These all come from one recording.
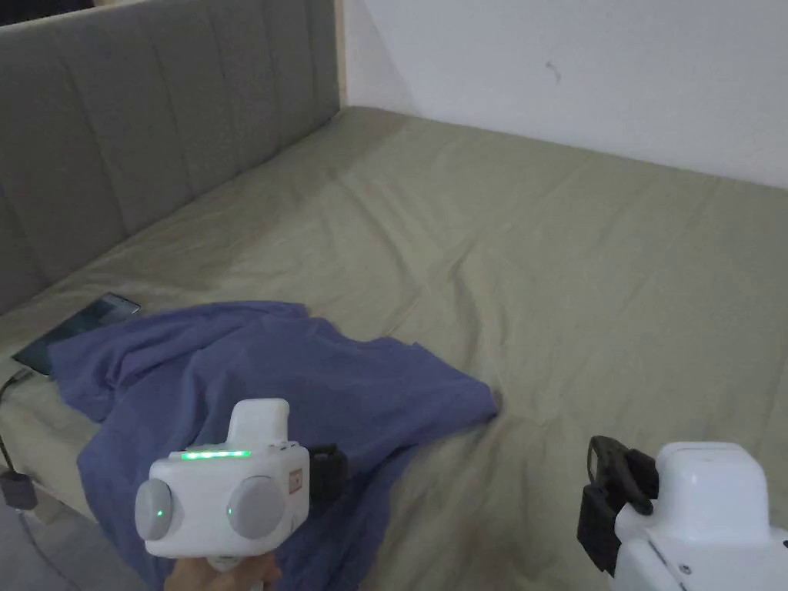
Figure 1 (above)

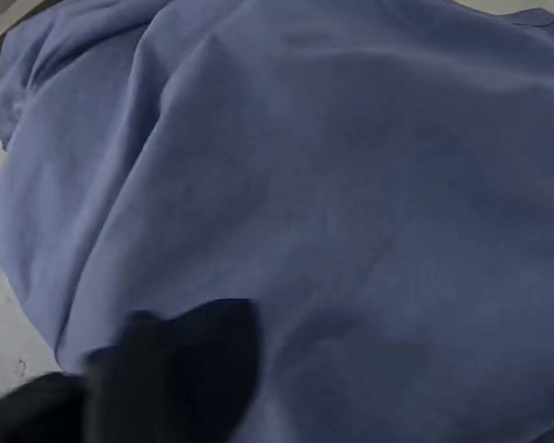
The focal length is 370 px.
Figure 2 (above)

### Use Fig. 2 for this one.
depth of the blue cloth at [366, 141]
Roughly 148 millimetres.

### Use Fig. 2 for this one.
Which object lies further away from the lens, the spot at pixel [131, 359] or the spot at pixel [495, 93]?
The spot at pixel [495, 93].

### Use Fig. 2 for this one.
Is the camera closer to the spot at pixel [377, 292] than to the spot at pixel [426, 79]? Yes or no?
Yes.

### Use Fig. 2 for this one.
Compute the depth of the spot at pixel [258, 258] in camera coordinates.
Roughly 138 millimetres.

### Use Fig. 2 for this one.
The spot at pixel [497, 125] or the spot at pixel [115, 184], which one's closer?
The spot at pixel [497, 125].

